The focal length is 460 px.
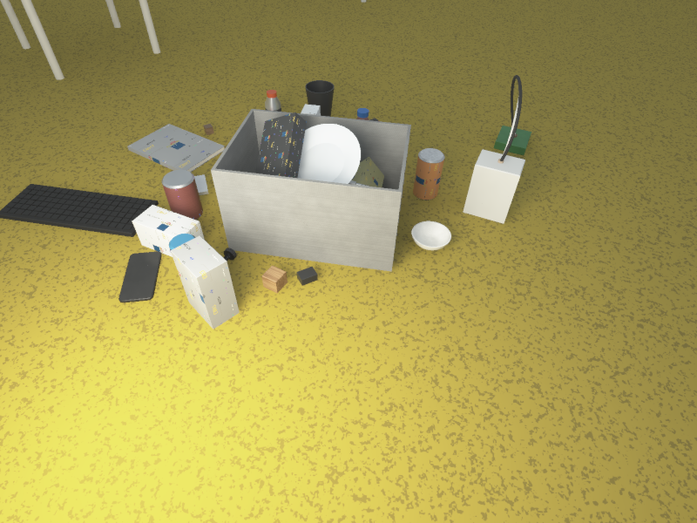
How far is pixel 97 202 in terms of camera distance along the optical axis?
114.6 cm

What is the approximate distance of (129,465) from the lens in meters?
0.72

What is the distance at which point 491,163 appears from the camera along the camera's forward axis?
1.07 metres

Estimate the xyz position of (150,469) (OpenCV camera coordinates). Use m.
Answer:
(-0.311, 0.326, 0.713)

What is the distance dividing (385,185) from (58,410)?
83.9 cm

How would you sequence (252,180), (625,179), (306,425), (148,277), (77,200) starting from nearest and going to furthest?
1. (306,425)
2. (252,180)
3. (148,277)
4. (77,200)
5. (625,179)

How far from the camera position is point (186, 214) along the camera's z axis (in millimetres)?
1105

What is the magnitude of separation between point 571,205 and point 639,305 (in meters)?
0.34

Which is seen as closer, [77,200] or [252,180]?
[252,180]

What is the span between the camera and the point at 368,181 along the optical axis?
1.03 m

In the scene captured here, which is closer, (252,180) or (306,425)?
(306,425)

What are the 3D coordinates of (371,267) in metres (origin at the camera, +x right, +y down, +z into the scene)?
(0.052, 0.013, 1.023)

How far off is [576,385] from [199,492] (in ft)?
2.19

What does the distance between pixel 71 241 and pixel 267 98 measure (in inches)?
26.60

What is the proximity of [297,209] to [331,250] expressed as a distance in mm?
127

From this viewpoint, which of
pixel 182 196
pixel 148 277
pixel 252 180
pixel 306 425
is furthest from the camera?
pixel 182 196

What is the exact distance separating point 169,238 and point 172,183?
5.72 inches

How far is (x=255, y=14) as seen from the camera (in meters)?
2.21

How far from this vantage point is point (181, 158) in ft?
4.27

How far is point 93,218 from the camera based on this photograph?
110.4cm

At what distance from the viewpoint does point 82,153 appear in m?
1.33

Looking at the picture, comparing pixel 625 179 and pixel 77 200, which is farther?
pixel 625 179

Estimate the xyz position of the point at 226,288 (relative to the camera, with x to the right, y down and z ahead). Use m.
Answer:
(-0.231, 0.050, 0.864)
